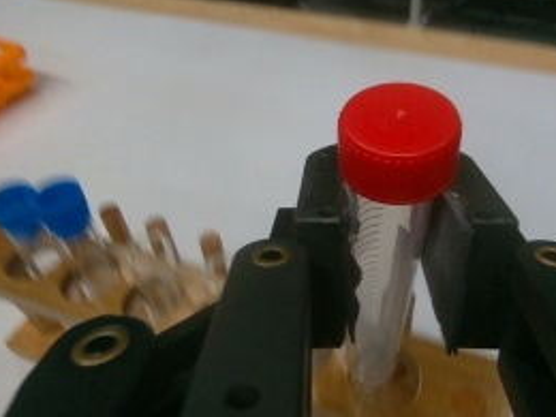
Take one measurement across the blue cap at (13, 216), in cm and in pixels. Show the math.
Actual size ≈ 2.0 cm
Endpoints: (9, 182), (16, 238)
Size in pixels = sqrt((16 - 9)^2 + (238 - 182)^2) = 56 px
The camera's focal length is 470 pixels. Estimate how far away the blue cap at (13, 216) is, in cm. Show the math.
Depth = focal length * actual size / size in pixels = 470 * 2.0 / 56 = 16.8 cm
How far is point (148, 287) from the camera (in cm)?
16.4
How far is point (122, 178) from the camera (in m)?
0.35
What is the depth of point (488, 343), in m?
0.08
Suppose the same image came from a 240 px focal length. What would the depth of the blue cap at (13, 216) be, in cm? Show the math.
Depth = focal length * actual size / size in pixels = 240 * 2.0 / 56 = 8.6 cm
